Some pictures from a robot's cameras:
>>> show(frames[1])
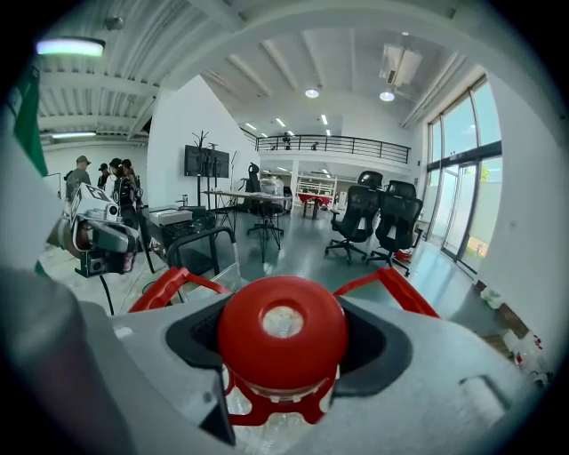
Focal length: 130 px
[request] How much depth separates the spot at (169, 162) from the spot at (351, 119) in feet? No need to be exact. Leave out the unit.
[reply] 9
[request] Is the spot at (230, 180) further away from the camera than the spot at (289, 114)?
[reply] no
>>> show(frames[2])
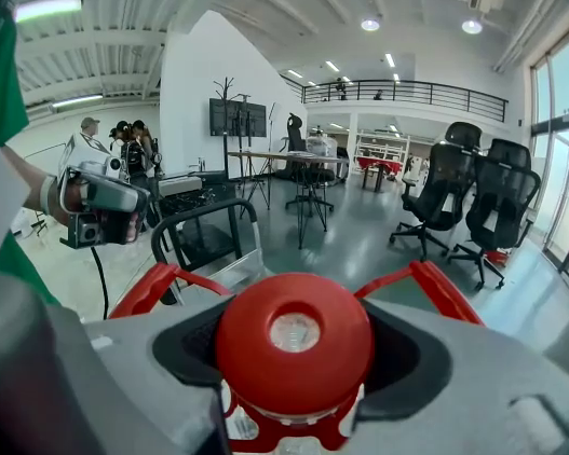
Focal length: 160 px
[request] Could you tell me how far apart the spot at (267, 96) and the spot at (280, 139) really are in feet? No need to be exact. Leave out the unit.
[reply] 3
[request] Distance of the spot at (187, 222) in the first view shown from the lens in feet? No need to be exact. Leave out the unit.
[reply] 3
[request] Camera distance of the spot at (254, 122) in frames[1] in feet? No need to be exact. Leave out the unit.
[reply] 21
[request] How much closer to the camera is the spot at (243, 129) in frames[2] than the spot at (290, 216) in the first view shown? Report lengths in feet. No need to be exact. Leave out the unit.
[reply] 4
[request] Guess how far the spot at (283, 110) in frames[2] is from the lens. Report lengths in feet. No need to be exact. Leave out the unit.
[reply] 11
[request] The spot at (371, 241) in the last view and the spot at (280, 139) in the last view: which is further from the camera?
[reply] spot at (280, 139) in the last view
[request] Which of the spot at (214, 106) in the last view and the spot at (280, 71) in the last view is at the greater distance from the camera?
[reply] spot at (280, 71) in the last view
